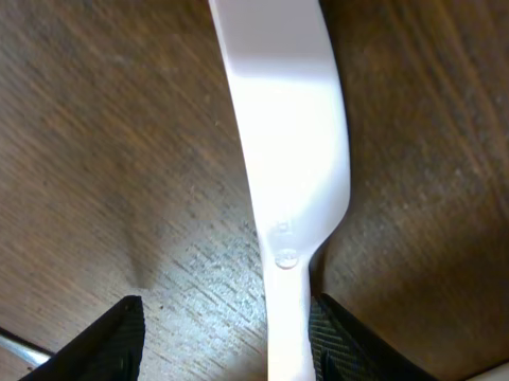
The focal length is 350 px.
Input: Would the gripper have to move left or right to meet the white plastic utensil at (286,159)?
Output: Right.
